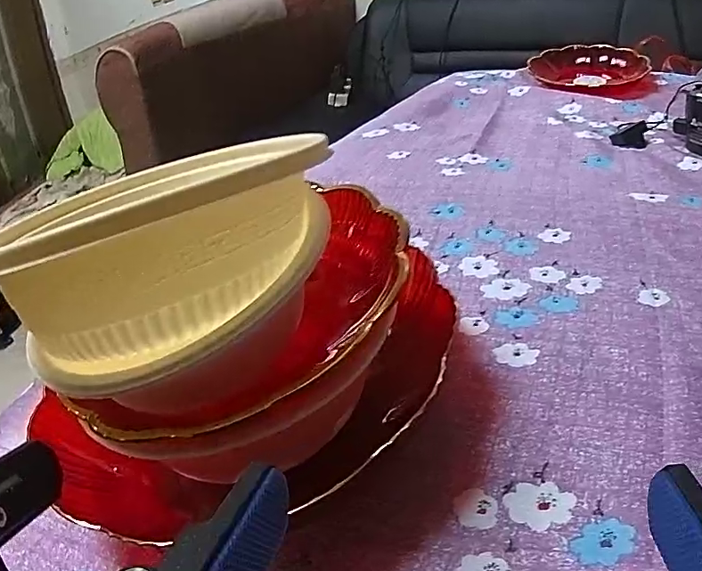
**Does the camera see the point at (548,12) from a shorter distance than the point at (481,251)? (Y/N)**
N

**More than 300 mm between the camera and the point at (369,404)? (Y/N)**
N

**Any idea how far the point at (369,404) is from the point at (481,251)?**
~182 mm

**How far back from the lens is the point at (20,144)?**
~2746 mm

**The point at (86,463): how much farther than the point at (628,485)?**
~44 mm

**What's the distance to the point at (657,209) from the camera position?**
~336 mm

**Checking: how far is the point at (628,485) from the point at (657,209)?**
~230 mm

